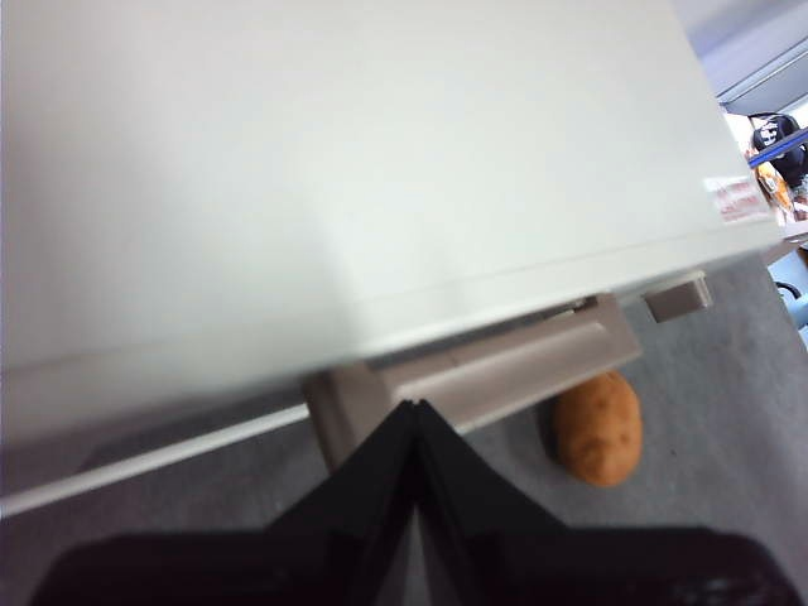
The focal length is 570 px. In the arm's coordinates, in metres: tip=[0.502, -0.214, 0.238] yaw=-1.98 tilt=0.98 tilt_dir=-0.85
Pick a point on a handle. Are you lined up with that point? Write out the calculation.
Handle: pixel (505, 366)
Where the gripper would land if it went straight down: (398, 449)
Gap right in the picture ≈ 0.044 m
Gap up in the picture ≈ 0.033 m
Picture right, in the arm's axes = (cos(yaw), sin(yaw)) = (cos(-1.98), sin(-1.98)) = (-0.398, -0.917)
Picture up, in the arm's axes = (-sin(yaw), cos(yaw)) = (0.917, -0.398)
Move = gap right * picture right + gap up * picture up = 0.044 * (-0.398, -0.917) + 0.033 * (0.917, -0.398) = (0.013, -0.053) m
Goal = tip + move = (0.502, -0.214) + (0.013, -0.053) = (0.515, -0.267) m
Length of the move = sqrt(0.013^2 + (-0.053)^2) = 0.055 m
Lined up (within 0.02 m)? 0.055 >= 0.02, so no
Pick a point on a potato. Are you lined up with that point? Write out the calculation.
Potato: pixel (597, 429)
Where the gripper would land if it went straight down: (398, 449)
Gap right in the picture ≈ 0.253 m
Gap up in the picture ≈ 0.079 m
Picture right, in the arm's axes = (cos(yaw), sin(yaw)) = (cos(-1.98), sin(-1.98)) = (-0.398, -0.917)
Picture up, in the arm's axes = (-sin(yaw), cos(yaw)) = (0.917, -0.398)
Move = gap right * picture right + gap up * picture up = 0.253 * (-0.398, -0.917) + 0.079 * (0.917, -0.398) = (-0.028, -0.263) m
Goal = tip + move = (0.502, -0.214) + (-0.028, -0.263) = (0.474, -0.477) m
Length of the move = sqrt((-0.028)^2 + (-0.263)^2) = 0.264 m
Lined up (within 0.02 m)? 0.264 >= 0.02, so no
